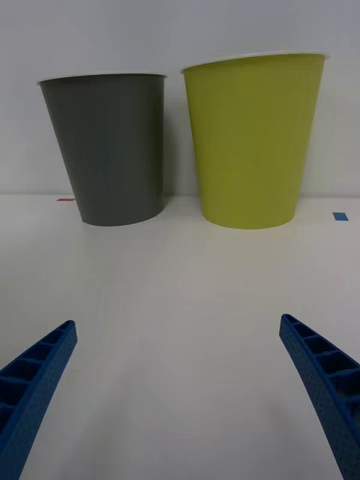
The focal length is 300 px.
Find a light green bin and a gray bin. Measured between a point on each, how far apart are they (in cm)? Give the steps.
Light green bin: pixel (251, 133), depth ≈ 38.8 cm
Gray bin: pixel (110, 142), depth ≈ 44.0 cm
Offset across the image ≈ 19.9 cm
Depth offset = 44.0 - 38.8 = 5.2 cm
Distance = √(offset across the image² + depth offset²) = √(19.9² + 5.2²) = 20.6 cm
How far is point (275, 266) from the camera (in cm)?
35.1
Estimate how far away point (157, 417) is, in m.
0.189
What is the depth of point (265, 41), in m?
0.488
